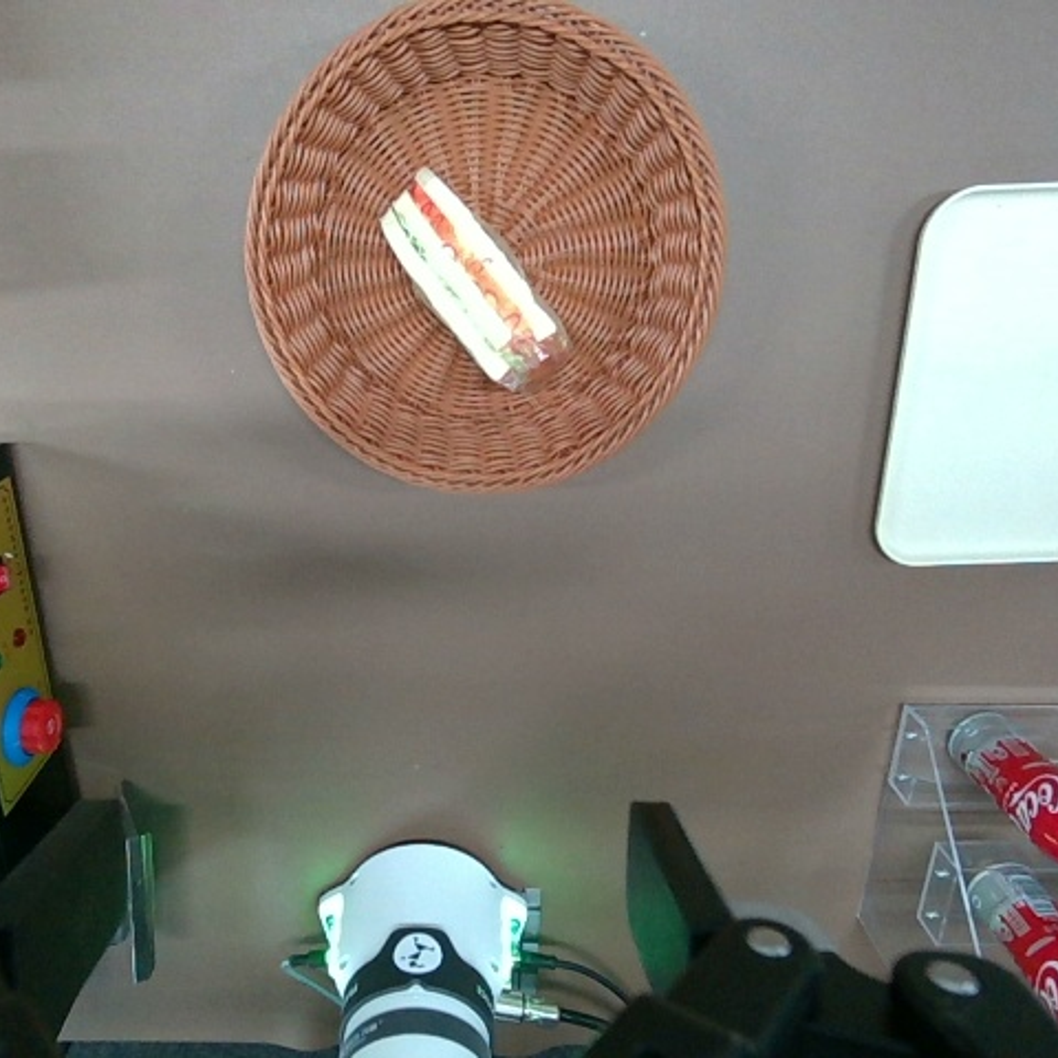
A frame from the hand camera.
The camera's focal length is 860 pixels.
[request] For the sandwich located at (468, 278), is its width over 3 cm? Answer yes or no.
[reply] yes
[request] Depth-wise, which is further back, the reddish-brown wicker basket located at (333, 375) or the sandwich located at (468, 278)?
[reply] the reddish-brown wicker basket
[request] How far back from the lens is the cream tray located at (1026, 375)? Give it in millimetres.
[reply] 593 mm
